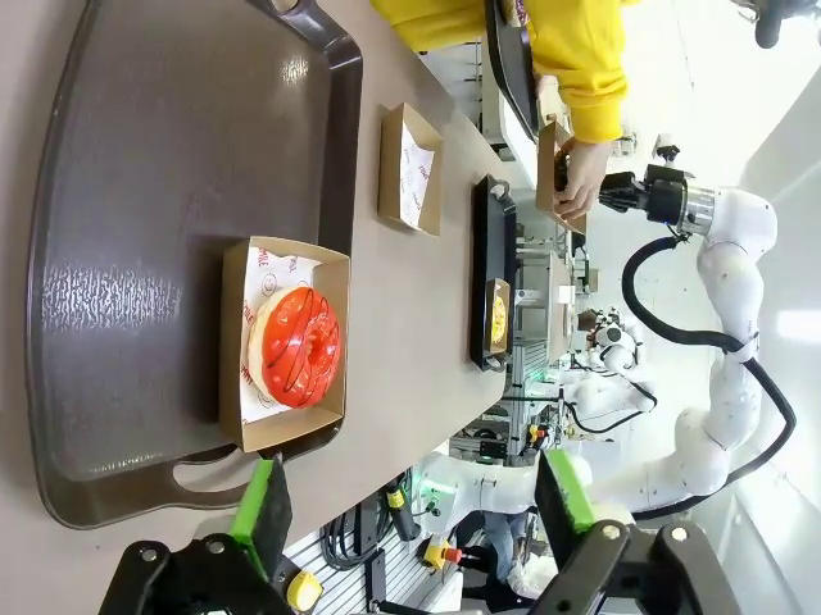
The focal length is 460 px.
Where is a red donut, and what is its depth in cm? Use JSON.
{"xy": [295, 346], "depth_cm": 32.8}
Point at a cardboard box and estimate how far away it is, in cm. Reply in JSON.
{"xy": [497, 287], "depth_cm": 89.2}
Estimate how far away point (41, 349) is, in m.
0.186
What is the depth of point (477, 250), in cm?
87.8
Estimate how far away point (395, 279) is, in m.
0.569
